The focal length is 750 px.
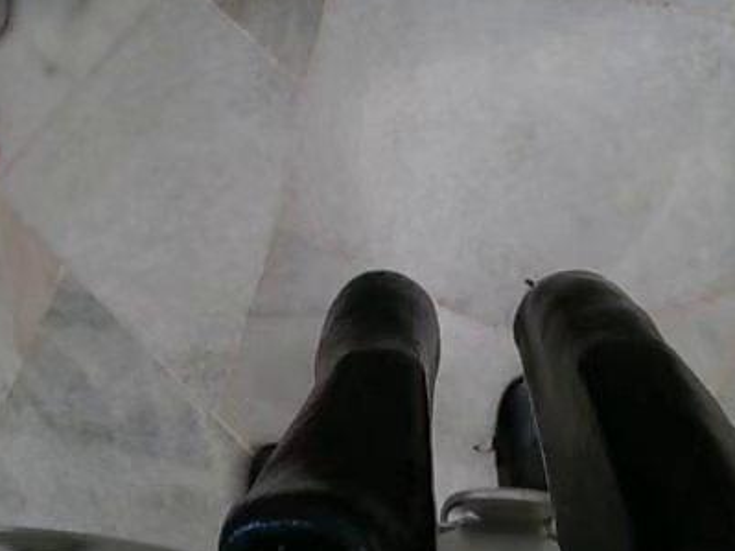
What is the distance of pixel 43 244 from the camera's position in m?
0.738

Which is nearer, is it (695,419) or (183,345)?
(695,419)

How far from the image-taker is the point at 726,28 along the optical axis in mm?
556

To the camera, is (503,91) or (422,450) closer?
(422,450)

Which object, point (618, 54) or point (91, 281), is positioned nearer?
point (618, 54)

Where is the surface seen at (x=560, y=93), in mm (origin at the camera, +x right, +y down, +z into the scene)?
(154, -146, 587)

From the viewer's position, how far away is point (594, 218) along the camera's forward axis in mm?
582

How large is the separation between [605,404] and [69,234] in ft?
2.396

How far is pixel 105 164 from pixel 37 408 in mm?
252

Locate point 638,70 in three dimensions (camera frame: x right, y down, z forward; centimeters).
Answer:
(21.1, -16.0, 57.2)

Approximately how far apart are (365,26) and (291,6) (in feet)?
0.240

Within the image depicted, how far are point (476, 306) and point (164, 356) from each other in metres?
0.290

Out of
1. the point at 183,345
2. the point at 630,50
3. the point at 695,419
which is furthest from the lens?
the point at 183,345

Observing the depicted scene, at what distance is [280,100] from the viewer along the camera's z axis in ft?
2.139

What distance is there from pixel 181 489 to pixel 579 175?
44.3cm

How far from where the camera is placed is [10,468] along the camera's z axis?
0.758 m

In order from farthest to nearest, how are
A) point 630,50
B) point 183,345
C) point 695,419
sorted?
point 183,345, point 630,50, point 695,419

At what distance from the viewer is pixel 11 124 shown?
0.758 metres

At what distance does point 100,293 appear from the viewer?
71.2 centimetres

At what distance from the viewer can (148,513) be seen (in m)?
0.695

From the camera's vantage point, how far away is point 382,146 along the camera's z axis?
0.627 metres

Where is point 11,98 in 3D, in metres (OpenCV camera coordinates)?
(-0.370, -0.184, 0.761)

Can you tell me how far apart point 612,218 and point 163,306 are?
15.81 inches
